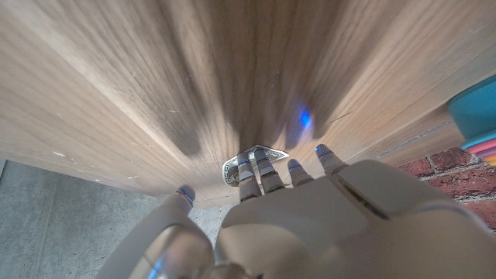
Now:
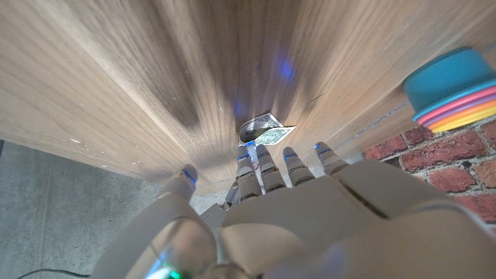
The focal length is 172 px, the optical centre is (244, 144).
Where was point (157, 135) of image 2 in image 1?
[154, 150]
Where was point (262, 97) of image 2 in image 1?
[279, 112]
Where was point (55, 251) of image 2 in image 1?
[54, 256]
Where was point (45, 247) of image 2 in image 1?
[44, 251]
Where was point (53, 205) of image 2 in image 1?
[57, 208]
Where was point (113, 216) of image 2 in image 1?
[114, 224]
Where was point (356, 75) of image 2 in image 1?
[395, 91]
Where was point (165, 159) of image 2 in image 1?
[165, 174]
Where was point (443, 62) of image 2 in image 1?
out of view
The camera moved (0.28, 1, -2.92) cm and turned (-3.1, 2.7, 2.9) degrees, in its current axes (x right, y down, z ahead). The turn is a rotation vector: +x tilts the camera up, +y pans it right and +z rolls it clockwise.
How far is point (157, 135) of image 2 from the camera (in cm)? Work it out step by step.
Same point in image 1: (154, 150)
Lens distortion: small
Corrected for the turn = (154, 150) rotated by (3.1, -2.7, -2.9) degrees = (144, 146)
Disparity in x = 144 - 157 = -13 px
Pixels from centre = 144 - 244 = -100 px
Depth = (focal length · move right - pixels from centre · move ahead) / disparity = (172 · 0.28 - (-100) · (-2.92)) / (-13) = (48.16 - 292) / (-13) = -243.84 / (-13) = 18.8 cm
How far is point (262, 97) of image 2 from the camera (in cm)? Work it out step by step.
Same point in image 1: (279, 112)
Lens distortion: small
Corrected for the turn = (279, 112) rotated by (3.1, -2.7, -2.9) degrees = (269, 101)
Disparity in x = 269 - 262 = 7 px, too small to triangulate
Estimated depth ≈ 17.0 cm
